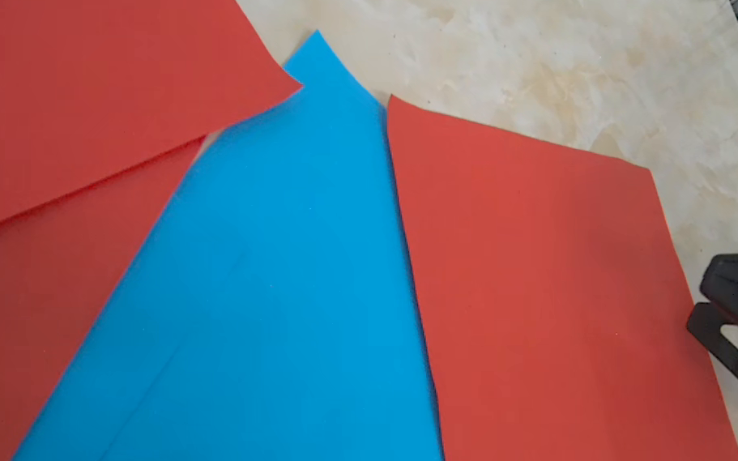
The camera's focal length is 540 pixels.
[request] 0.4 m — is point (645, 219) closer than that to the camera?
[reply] Yes
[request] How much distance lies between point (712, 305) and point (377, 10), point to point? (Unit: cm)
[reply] 19.8 cm
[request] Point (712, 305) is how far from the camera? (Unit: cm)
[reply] 24.7 cm
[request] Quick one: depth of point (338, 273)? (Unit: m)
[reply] 0.183 m
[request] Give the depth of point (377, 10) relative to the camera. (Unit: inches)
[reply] 9.8 in
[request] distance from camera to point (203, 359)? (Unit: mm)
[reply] 149 mm
